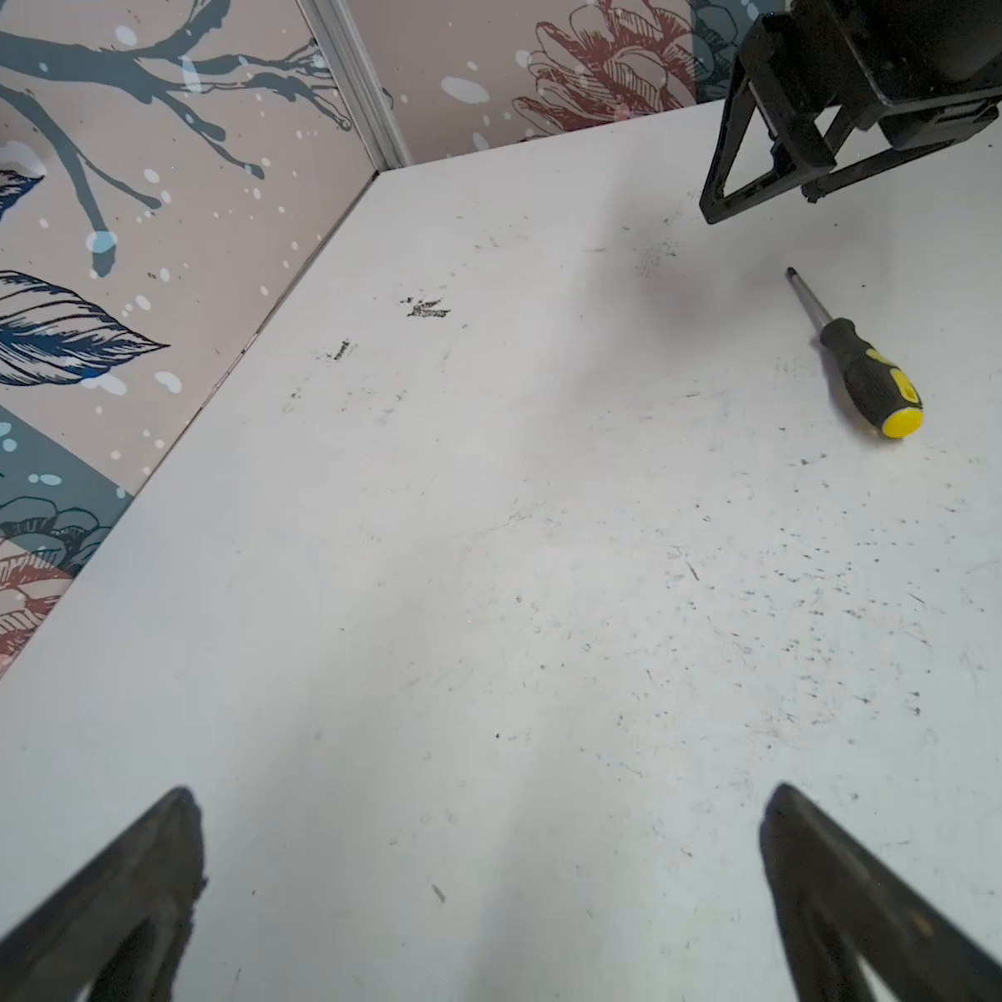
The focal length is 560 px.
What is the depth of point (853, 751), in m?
0.23
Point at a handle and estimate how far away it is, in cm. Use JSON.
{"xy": [883, 391], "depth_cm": 29.5}
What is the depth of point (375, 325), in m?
0.55
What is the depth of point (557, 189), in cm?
57.7
